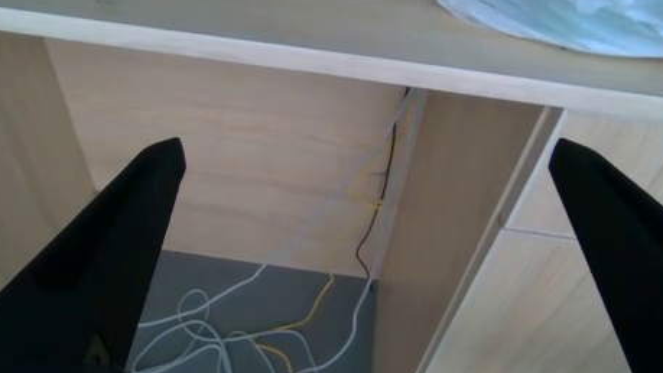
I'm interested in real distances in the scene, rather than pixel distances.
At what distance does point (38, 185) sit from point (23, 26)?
2.361 feet

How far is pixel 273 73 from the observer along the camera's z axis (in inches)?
33.92

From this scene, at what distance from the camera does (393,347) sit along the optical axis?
86.4cm

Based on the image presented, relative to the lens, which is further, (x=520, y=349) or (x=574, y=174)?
(x=520, y=349)

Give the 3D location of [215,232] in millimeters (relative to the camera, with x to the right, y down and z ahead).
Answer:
(-289, 113, 1199)

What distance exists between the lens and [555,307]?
486 mm

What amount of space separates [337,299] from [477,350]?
668 millimetres

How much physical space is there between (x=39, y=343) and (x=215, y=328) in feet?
3.766

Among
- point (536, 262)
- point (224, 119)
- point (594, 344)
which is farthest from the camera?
point (224, 119)

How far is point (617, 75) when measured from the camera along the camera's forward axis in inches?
12.30

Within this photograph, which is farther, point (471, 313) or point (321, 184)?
point (321, 184)

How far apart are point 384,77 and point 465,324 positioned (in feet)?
1.088

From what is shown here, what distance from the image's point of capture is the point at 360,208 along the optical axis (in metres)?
1.076

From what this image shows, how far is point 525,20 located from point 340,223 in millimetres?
826

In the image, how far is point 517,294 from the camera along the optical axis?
1.561ft

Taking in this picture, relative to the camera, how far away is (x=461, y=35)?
0.339 meters

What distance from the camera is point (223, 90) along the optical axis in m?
0.896

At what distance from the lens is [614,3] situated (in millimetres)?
276

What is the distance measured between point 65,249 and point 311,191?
971 mm

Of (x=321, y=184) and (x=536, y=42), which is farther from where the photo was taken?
(x=321, y=184)

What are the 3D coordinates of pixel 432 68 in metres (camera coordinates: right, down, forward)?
(0.065, -0.075, 0.302)

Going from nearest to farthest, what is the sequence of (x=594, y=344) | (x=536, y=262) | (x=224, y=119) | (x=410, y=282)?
1. (x=536, y=262)
2. (x=594, y=344)
3. (x=410, y=282)
4. (x=224, y=119)

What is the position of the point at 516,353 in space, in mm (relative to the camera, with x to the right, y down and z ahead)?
(216, 195, 561)
